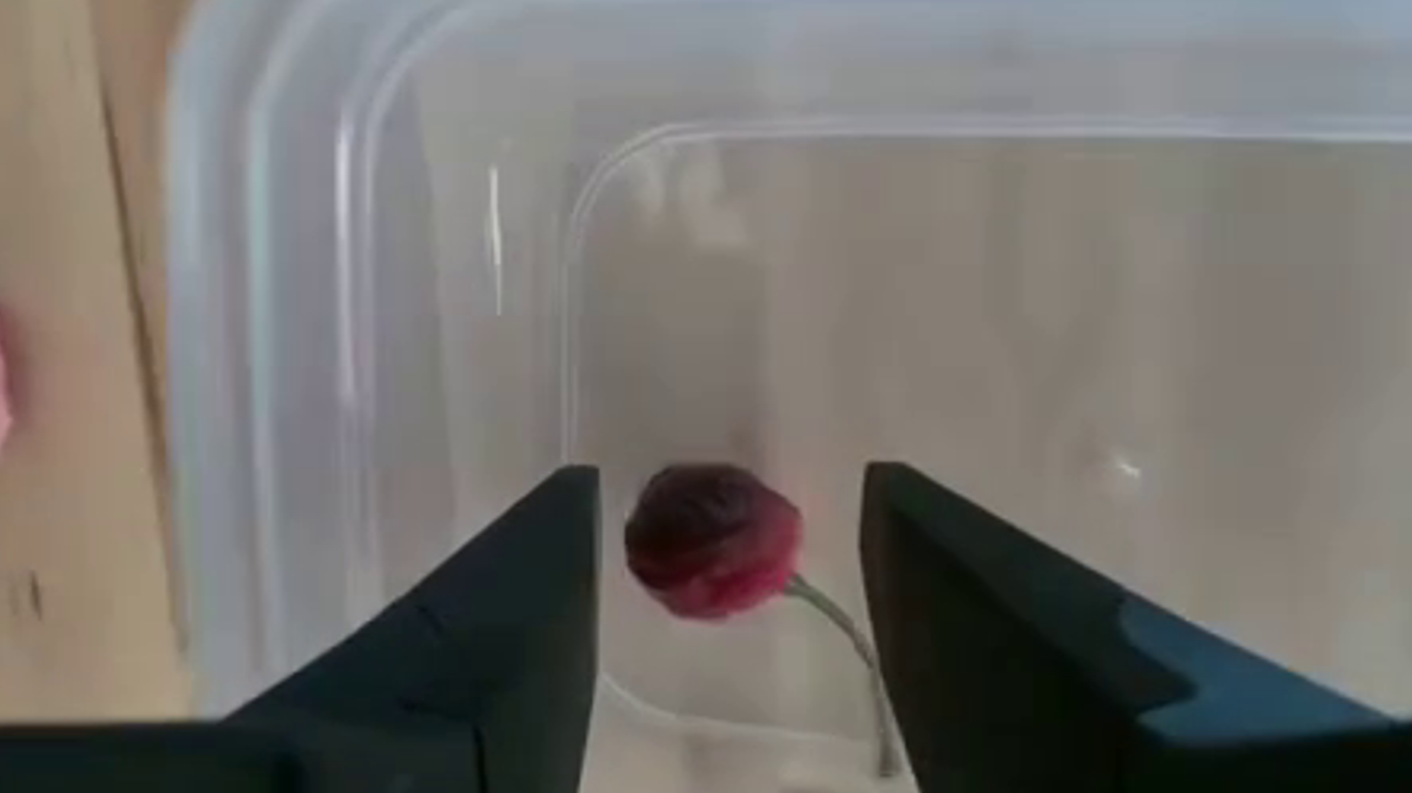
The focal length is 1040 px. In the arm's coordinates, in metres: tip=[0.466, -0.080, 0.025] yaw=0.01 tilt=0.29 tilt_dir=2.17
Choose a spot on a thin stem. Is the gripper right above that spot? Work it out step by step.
Thin stem: pixel (804, 593)
Spot straight below the gripper: (743, 476)
Gap right in the picture ≈ 0.008 m
Gap up in the picture ≈ -0.017 m
Picture right, in the arm's axes = (cos(yaw), sin(yaw)) = (cos(0.01), sin(0.01)) = (1.000, 0.010)
Picture up, in the arm's axes = (-sin(yaw), cos(yaw)) = (-0.010, 1.000)
Move = gap right × picture right + gap up × picture up = 0.008 × (1.000, 0.010) + (-0.017) × (-0.010, 1.000) = (0.008, -0.017) m
Target = tip + move = (0.466, -0.080) + (0.008, -0.017) = (0.474, -0.097) m
Distance to move = √(0.008² + (-0.017)²) = 0.019 m
Lined up (within 0.02 m)? 0.019 < 0.02, so yes
